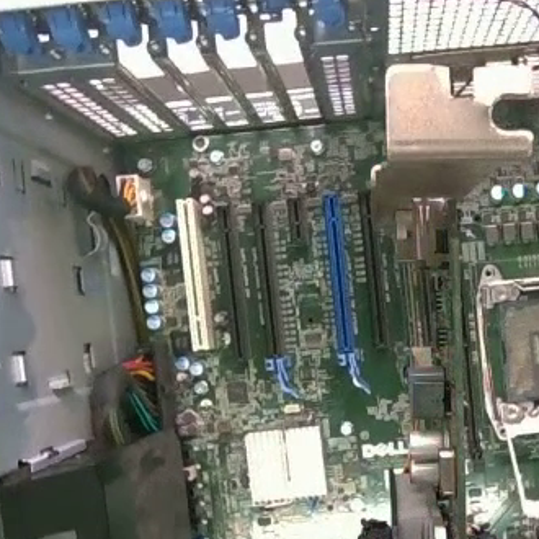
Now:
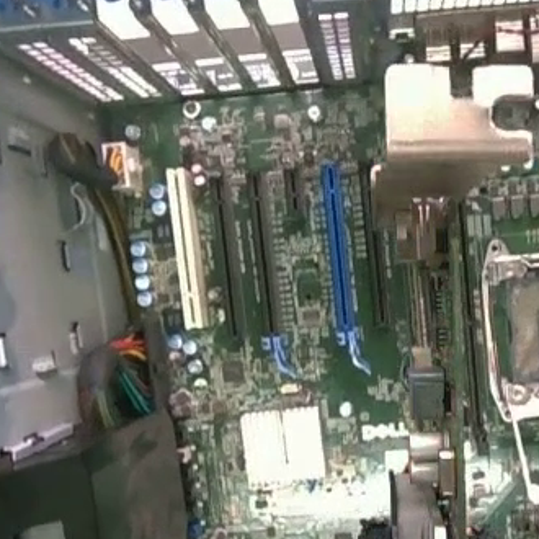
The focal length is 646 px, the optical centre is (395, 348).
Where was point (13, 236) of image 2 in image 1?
[34, 260]
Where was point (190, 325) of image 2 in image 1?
[197, 347]
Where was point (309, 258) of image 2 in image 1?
[311, 283]
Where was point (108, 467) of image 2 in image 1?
[118, 481]
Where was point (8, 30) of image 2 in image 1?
[35, 71]
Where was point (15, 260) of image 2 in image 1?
[35, 283]
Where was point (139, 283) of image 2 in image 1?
[149, 307]
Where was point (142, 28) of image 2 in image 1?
[158, 69]
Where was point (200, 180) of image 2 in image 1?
[207, 210]
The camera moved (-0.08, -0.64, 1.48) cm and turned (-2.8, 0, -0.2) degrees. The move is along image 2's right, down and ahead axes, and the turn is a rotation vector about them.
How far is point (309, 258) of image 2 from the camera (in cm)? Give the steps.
In image 1: (311, 283)
Lens distortion: small
With the camera's turn undone = (311, 283) rotated by (2.8, 0, 0.2) degrees = (311, 251)
Shift in y = 251 - 258 = -7 px, too small to triangulate
Depth by eye ≈ 35.9 cm
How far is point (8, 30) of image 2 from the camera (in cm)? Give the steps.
In image 1: (35, 71)
Lens distortion: too large to triangulate
Depth by eye ≈ 24.2 cm
